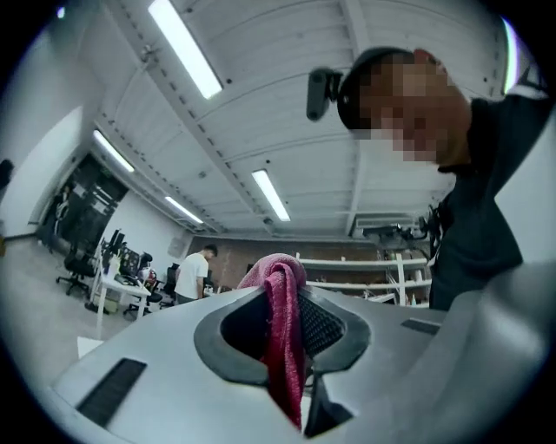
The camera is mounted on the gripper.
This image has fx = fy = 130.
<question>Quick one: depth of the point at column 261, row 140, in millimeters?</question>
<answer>1702 millimeters</answer>
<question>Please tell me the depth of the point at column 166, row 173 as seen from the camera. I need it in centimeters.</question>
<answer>266.8 centimeters</answer>
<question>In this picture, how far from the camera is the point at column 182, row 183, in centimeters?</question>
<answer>299.0 centimeters</answer>
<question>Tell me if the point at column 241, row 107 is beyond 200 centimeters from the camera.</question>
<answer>no</answer>
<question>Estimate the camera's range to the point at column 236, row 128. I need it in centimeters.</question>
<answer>156.7 centimeters</answer>
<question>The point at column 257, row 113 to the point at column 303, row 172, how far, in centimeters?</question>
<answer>116.0 centimeters</answer>
